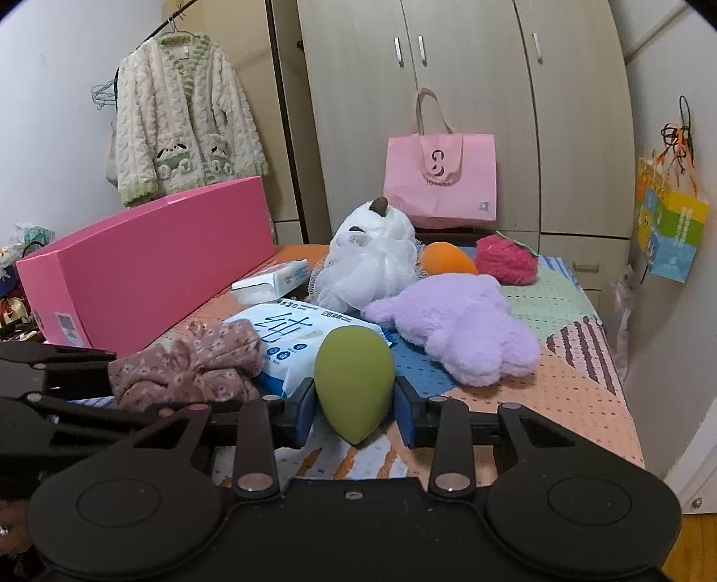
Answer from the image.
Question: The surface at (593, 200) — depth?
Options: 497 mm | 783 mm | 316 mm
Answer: 783 mm

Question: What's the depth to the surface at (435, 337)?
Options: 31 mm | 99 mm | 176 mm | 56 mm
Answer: 176 mm

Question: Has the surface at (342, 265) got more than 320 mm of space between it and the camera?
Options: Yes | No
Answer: No

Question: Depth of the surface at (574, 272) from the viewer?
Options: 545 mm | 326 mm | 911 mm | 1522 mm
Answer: 911 mm

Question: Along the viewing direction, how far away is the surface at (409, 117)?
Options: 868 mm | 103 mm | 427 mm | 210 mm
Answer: 868 mm

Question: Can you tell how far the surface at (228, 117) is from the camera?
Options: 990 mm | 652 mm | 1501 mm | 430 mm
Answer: 990 mm

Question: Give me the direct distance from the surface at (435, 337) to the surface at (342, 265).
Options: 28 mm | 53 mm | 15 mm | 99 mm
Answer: 99 mm

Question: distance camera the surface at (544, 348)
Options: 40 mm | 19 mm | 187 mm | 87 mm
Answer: 187 mm

